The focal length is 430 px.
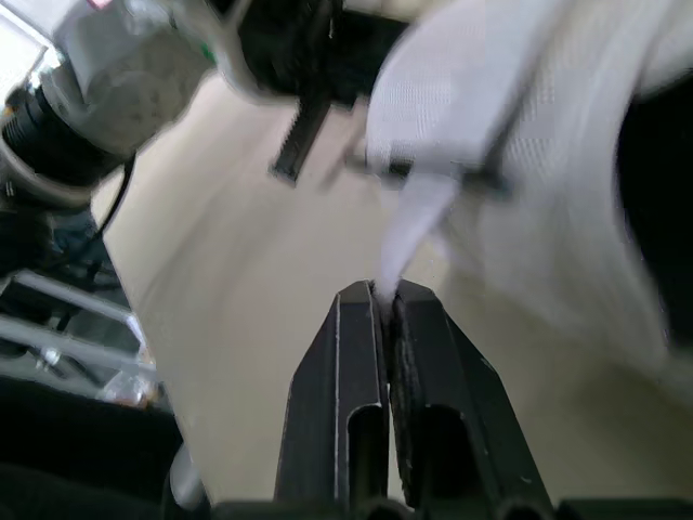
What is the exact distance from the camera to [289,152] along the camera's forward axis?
190 millimetres

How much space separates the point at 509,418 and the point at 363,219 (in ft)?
0.475

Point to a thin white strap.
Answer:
[416, 221]

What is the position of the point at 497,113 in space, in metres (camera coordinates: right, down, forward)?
(0.028, -0.028, 0.079)

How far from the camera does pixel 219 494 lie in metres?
0.175

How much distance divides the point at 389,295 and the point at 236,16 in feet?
0.424

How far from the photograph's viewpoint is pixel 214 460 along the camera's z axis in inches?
7.34

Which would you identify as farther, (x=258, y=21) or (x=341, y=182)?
(x=341, y=182)

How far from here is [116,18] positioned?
207 mm

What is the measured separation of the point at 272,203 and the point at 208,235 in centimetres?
6.6

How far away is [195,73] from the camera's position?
0.226 metres

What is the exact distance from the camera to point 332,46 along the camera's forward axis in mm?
176

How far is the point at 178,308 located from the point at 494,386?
0.248 metres

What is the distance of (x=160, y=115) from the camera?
233 mm

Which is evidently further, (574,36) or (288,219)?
(288,219)

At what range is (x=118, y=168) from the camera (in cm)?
25.3

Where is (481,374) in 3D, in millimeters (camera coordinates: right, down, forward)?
(22, 18, 68)

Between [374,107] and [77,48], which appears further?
[77,48]
